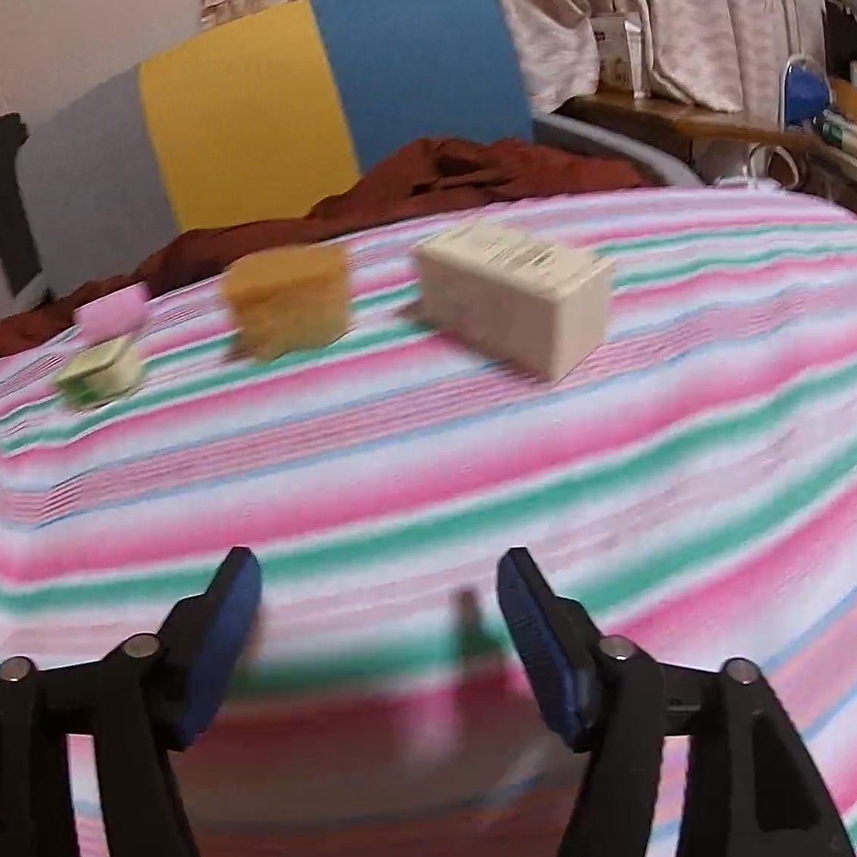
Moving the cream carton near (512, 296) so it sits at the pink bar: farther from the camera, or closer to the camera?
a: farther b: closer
a
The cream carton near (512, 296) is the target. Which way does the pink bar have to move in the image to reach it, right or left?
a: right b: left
a
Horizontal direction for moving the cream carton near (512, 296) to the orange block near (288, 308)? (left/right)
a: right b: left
b
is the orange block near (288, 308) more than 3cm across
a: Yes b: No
a
